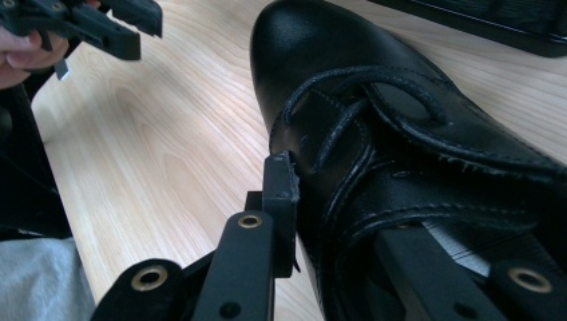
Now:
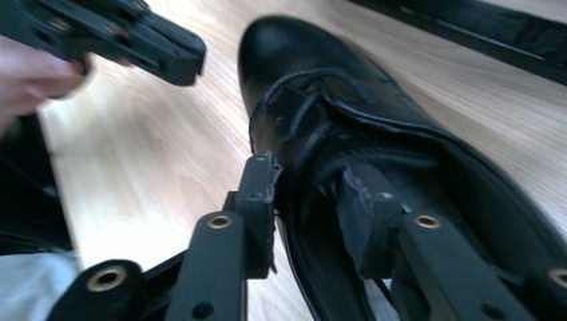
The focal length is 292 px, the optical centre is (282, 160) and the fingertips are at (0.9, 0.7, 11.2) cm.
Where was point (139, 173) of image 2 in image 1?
[125, 155]
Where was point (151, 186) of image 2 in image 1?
[136, 166]
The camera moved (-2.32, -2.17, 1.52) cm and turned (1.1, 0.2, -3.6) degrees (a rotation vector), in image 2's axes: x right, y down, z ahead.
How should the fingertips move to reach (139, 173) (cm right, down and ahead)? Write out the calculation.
Same point in image 1: (125, 155)
Lens distortion: small
Corrected for the turn = (125, 155) rotated by (-1.1, -0.2, 3.6) degrees = (124, 151)
Disparity in y = 151 - 173 = -22 px
Pixels from centre = 151 - 160 = -9 px
Depth = (focal length × move down - pixels from centre × move ahead) / disparity = (292 × (-2.17) - (-9) × 1.52) / (-22) = (-633.64 - (-13.68)) / (-22) = -619.96 / (-22) = 28.2 cm
Right of the camera = (x - centre x) × depth / focal length = (139 - 282) × 28.2 / 292 = -13.8 cm
Down from the camera = (y - centre y) × depth / focal length = (173 - 160) × 28.2 / 292 = 1.3 cm
Offset = (right, down, depth) - fingertips = (-13.8, 1.3, 28.2) - (0.9, 0.7, 11.2) = (-14.7, 0.6, 17.0) cm
Would the fingertips close on that exact spot? no
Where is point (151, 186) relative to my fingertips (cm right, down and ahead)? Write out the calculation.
Same point in image 1: (136, 166)
Lens distortion: small
Corrected for the turn = (136, 166) rotated by (-1.1, -0.2, 3.6) degrees = (134, 162)
Disparity in y = 162 - 186 = -24 px
Pixels from centre = 162 - 160 = 2 px
Depth = (focal length × move down - pixels from centre × move ahead) / disparity = (292 × (-2.17) - 2 × 1.52) / (-24) = (-633.64 - 3.04) / (-24) = -636.68 / (-24) = 26.5 cm
Right of the camera = (x - centre x) × depth / focal length = (151 - 282) × 26.5 / 292 = -11.9 cm
Down from the camera = (y - centre y) × depth / focal length = (186 - 160) × 26.5 / 292 = 2.4 cm
Offset = (right, down, depth) - fingertips = (-11.9, 2.4, 26.5) - (0.9, 0.7, 11.2) = (-12.8, 1.7, 15.3) cm
Would the fingertips close on that exact spot? no
